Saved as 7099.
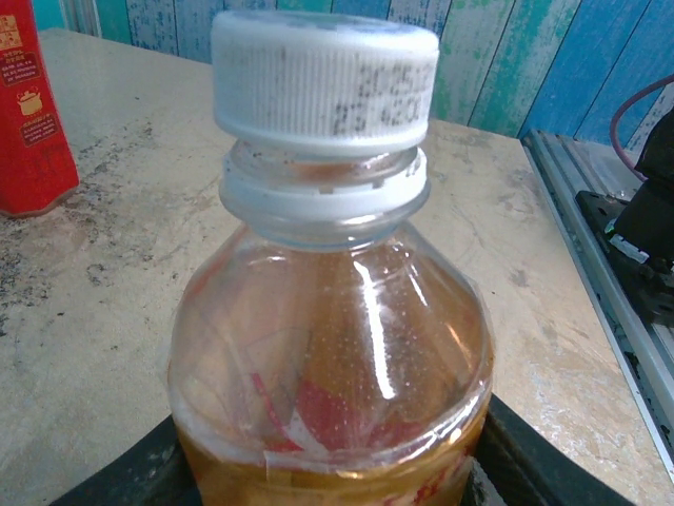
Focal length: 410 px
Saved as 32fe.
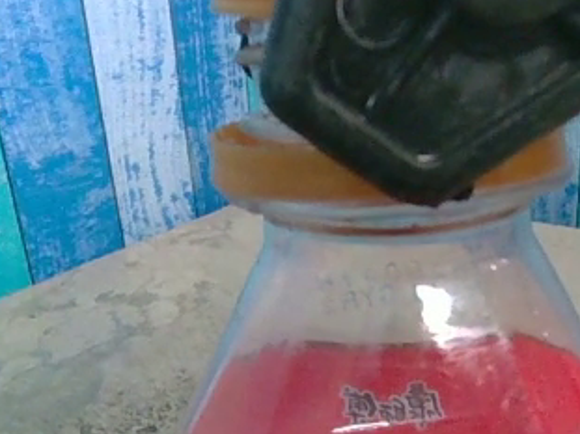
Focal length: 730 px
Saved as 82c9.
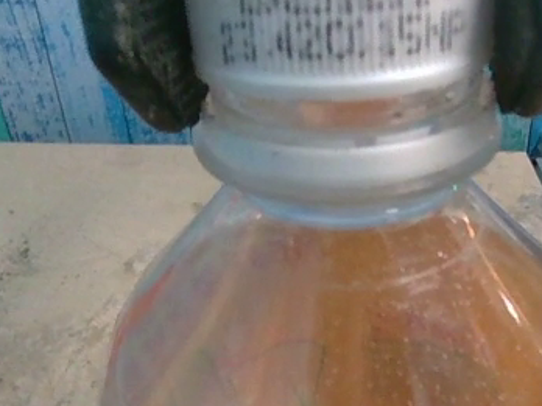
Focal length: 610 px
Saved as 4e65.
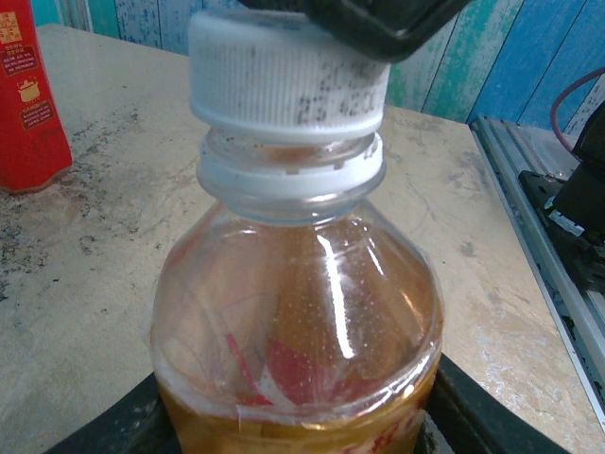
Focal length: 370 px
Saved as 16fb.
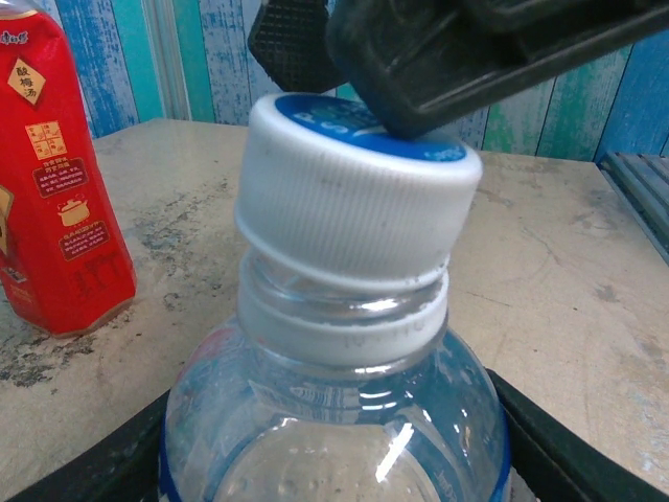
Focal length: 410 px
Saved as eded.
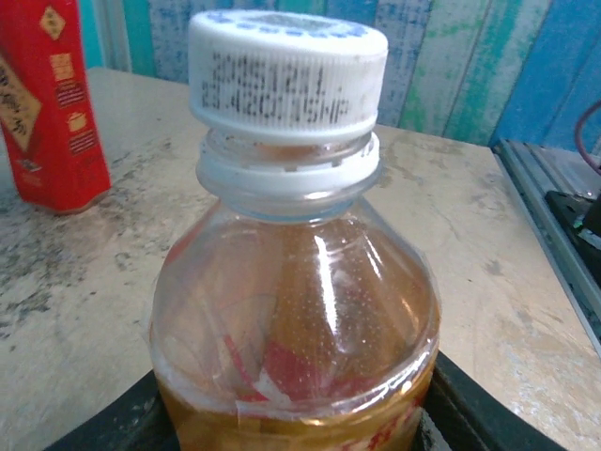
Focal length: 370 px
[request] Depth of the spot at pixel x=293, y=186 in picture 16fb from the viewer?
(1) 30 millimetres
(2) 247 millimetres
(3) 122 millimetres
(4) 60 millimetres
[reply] (4)
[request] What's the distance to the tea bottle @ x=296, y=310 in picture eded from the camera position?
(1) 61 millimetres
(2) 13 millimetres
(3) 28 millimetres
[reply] (1)
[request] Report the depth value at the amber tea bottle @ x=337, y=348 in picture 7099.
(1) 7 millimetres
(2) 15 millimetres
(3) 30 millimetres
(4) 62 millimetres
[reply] (4)
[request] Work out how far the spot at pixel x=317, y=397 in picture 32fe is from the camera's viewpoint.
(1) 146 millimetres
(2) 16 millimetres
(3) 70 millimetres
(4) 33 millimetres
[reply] (3)
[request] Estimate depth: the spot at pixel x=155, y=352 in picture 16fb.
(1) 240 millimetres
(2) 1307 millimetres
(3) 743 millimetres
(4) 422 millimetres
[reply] (1)
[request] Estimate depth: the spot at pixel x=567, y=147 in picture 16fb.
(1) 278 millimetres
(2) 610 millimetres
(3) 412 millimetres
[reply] (2)
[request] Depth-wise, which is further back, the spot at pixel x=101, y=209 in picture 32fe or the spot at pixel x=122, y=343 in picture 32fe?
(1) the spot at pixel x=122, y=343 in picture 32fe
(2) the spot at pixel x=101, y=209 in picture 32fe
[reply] (2)
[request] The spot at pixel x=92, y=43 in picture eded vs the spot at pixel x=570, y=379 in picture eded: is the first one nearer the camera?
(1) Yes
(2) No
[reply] (2)
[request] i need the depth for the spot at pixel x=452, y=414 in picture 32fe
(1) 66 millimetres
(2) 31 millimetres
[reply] (1)
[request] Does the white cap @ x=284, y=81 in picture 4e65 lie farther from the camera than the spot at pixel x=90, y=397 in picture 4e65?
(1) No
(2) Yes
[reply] (1)
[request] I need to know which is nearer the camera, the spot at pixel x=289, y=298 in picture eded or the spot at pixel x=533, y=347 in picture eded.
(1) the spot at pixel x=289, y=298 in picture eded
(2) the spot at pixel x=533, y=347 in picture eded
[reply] (1)
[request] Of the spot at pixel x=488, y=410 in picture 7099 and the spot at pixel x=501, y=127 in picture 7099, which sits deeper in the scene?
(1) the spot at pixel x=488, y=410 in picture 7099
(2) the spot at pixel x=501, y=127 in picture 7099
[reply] (2)
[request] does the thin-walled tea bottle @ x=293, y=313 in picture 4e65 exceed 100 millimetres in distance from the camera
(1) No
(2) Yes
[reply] (1)
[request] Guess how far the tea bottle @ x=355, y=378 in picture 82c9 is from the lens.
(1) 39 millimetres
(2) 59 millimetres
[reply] (2)
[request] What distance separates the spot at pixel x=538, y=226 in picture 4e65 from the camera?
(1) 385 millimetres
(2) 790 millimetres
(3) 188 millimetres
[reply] (1)
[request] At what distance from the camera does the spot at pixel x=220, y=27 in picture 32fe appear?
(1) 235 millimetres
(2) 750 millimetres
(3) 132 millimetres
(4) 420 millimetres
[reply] (2)
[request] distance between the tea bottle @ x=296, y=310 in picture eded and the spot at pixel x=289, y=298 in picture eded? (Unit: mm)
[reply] 2 millimetres
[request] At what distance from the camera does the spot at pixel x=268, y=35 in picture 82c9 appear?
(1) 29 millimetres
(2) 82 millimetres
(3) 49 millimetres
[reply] (3)
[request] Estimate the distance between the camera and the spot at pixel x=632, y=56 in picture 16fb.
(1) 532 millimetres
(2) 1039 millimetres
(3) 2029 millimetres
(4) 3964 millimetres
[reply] (1)
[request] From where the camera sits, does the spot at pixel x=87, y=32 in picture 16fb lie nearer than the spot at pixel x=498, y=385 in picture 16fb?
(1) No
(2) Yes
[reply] (1)
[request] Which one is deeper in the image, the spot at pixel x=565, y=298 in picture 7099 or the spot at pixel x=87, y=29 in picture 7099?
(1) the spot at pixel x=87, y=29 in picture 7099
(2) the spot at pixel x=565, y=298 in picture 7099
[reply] (1)
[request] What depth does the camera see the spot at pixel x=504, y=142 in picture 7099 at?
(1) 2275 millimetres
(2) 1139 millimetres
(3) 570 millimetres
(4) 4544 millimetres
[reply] (3)
